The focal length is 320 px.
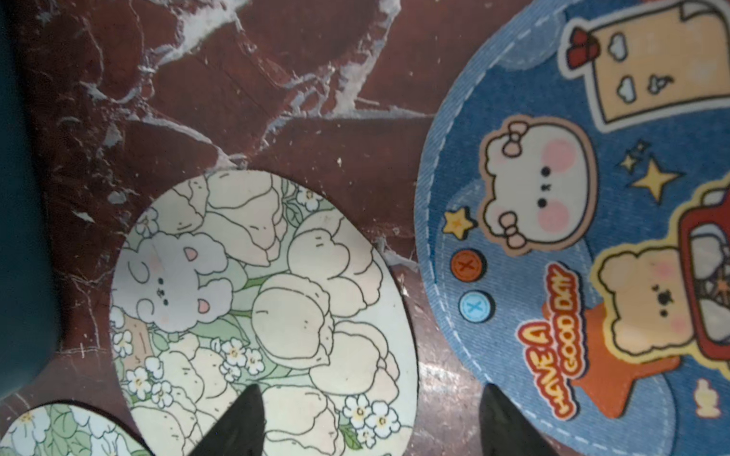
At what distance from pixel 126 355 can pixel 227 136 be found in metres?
0.138

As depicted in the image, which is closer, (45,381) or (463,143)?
(463,143)

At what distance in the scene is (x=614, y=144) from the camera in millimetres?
120

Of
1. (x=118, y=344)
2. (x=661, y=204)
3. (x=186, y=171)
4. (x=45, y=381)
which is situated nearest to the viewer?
(x=661, y=204)

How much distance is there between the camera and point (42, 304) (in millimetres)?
185

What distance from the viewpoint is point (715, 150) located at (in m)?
0.113

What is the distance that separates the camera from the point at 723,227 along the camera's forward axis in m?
0.116

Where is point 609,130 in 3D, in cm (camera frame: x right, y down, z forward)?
(9.2, -3.4, 12.0)

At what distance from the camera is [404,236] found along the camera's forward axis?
148 mm

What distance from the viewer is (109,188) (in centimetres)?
18.5

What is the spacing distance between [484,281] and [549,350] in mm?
37

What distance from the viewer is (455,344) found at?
0.480 ft

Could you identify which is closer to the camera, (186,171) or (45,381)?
(186,171)

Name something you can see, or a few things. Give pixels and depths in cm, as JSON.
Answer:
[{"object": "blue denim coaster", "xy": [640, 230], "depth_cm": 12.3}, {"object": "tulip bunny coaster", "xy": [265, 311], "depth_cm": 16.8}]

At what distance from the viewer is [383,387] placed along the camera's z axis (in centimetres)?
15.8

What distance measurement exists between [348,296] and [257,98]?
9.9 centimetres

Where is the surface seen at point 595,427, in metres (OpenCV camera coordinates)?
(0.096, 0.077, 0.137)

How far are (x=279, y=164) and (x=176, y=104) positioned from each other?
2.53 inches
